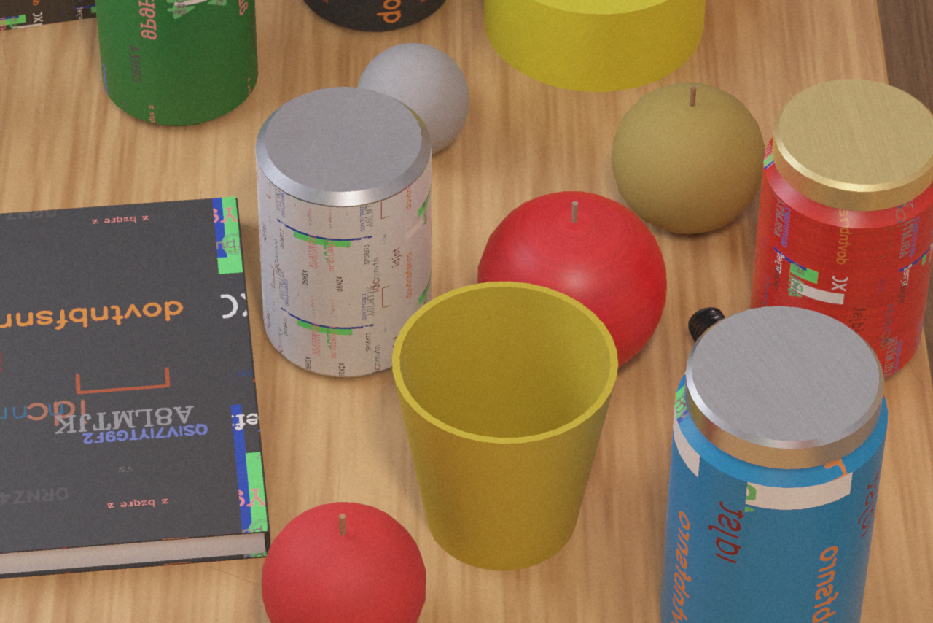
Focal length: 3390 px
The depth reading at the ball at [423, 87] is 154 centimetres.
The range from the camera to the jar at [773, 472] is 127 centimetres.
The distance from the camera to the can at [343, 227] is 141 centimetres.
